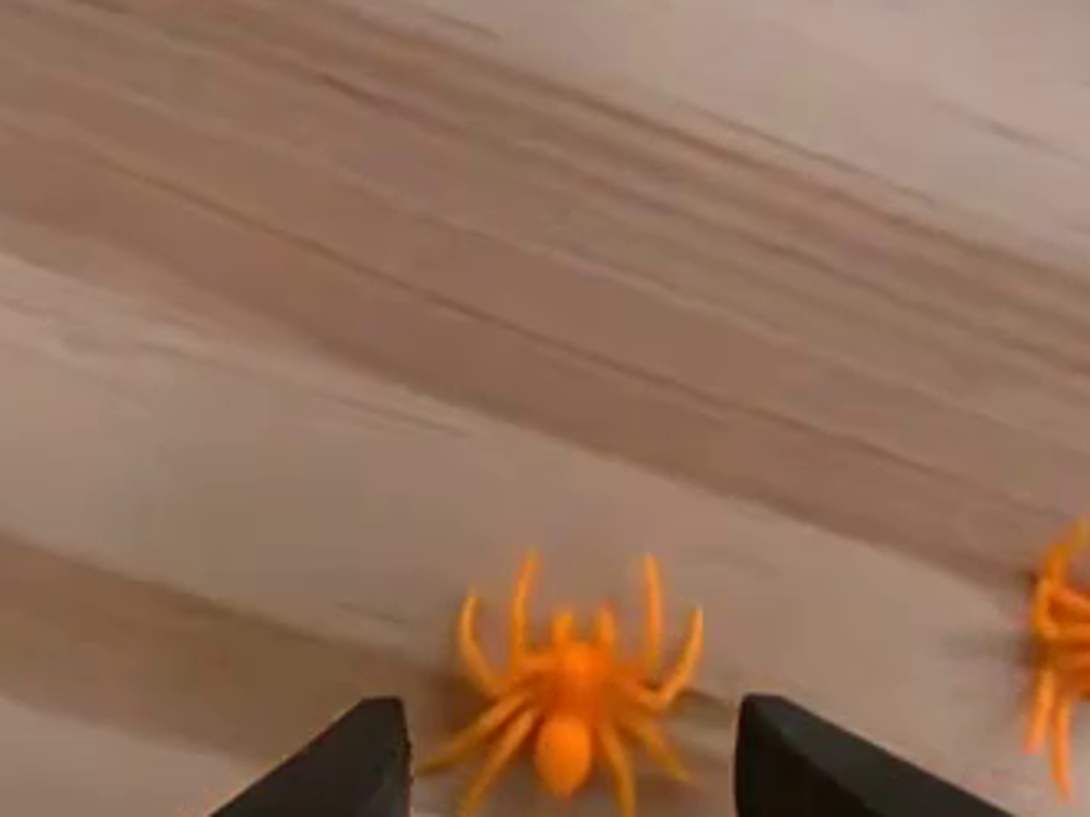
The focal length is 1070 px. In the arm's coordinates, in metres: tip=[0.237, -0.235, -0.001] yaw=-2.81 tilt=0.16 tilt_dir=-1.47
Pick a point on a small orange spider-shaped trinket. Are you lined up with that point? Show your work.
Small orange spider-shaped trinket: at (572, 690)
Where the gripper would land: (586, 727)
Offset right in the picture ≈ -0.001 m
Offset up in the picture ≈ 0.003 m
Picture right, in the arm's axes = (cos(yaw), sin(yaw)) = (cos(-2.81), sin(-2.81)) = (-0.946, -0.326)
Picture up, in the arm's axes = (-sin(yaw), cos(yaw)) = (0.326, -0.946)
Move = offset right × picture right + offset up × picture up = -0.001 × (-0.946, -0.326) + 0.003 × (0.326, -0.946) = (0.002, -0.003) m
Target = tip + move = (0.237, -0.235) + (0.002, -0.003) = (0.239, -0.238) m
Length of the move = √(0.002² + (-0.003)²) = 0.004 m
Lined up (within 0.02 m)? 0.004 < 0.02, so yes
